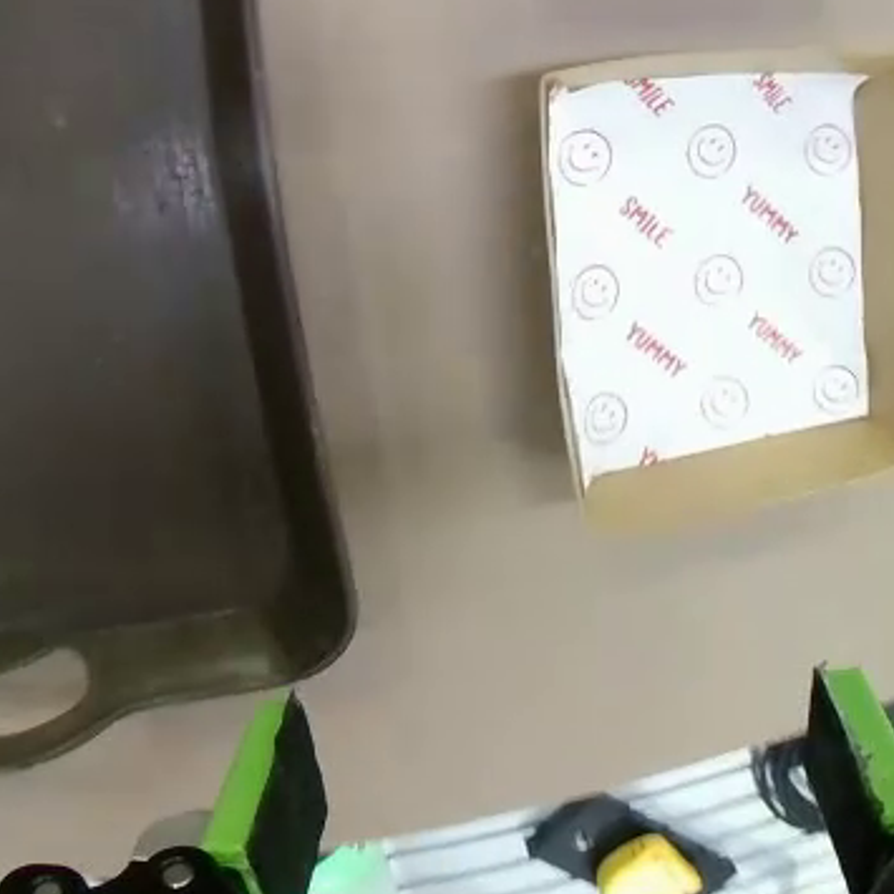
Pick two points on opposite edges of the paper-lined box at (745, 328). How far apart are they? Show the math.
True size ≈ 15.3 cm
Edges: (729, 54), (757, 507)
Apparent size = √((757 − 729)² + (507 − 54)²) = 454 px
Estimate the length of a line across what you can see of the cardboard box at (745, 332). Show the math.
True size ≈ 15.3 cm
Edges: (730, 55), (755, 507)
Apparent size = √((755 − 730)² + (507 − 55)²) = 453 px
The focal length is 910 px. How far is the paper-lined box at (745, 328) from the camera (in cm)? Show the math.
Distance from the camera = focal length × true size ÷ apparent size = 910 × 15.3 ÷ 454 = 30.7 cm
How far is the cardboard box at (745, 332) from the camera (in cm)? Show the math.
Distance from the camera = focal length × true size ÷ apparent size = 910 × 15.3 ÷ 453 = 30.7 cm
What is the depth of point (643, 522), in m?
0.302
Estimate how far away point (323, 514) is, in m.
0.280
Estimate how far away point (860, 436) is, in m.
0.333
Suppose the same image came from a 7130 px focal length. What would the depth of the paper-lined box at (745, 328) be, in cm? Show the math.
Distance from the camera = focal length × true size ÷ apparent size = 7130 × 15.3 ÷ 454 = 240.3 cm
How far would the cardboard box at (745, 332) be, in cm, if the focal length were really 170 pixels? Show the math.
Distance from the camera = focal length × true size ÷ apparent size = 170 × 15.3 ÷ 453 = 5.7 cm
